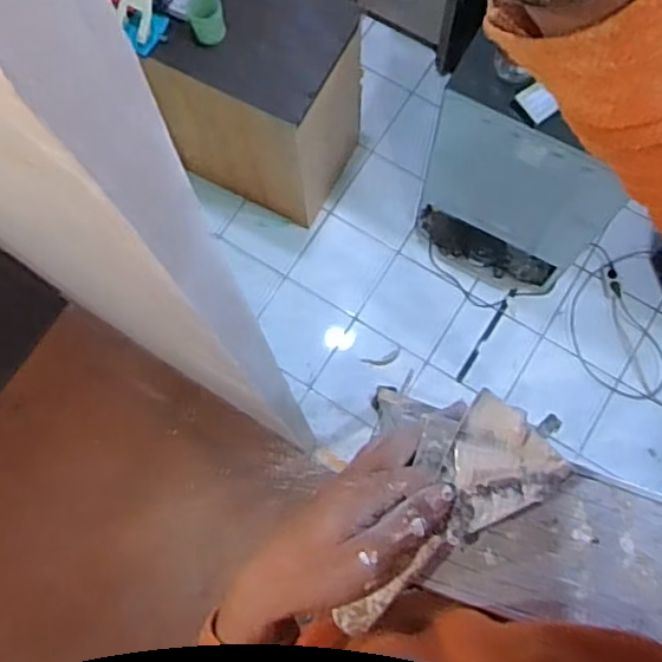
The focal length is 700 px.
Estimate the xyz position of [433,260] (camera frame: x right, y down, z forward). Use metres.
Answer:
(0.367, -0.252, 2.518)

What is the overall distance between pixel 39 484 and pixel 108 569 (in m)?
0.389

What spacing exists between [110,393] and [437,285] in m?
1.230

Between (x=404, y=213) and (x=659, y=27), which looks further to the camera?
(x=404, y=213)

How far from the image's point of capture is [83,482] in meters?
2.515

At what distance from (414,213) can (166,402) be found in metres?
1.104

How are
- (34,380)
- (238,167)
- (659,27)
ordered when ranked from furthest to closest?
(34,380) > (238,167) > (659,27)

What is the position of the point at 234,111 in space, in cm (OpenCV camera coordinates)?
(-27.9, -63.4, 203.1)

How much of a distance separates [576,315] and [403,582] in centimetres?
209.9

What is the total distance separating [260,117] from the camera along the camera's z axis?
2.035 m

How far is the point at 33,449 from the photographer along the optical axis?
249.4 centimetres

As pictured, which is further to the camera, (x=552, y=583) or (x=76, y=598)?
(x=76, y=598)

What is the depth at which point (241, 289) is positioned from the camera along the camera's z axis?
268.6 centimetres

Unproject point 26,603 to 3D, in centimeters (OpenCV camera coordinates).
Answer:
(-106.5, 95.3, 245.7)

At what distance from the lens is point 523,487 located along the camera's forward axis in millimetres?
423

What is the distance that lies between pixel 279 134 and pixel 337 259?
0.662m

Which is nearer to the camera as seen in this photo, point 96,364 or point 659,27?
point 659,27

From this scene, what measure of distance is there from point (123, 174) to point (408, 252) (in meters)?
2.189

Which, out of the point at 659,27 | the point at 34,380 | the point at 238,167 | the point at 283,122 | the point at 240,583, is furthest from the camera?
the point at 34,380

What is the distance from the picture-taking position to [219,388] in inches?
96.91

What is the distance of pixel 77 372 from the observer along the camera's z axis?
8.171 ft

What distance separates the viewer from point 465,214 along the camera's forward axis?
240.7cm

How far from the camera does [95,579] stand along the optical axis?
2.493 meters
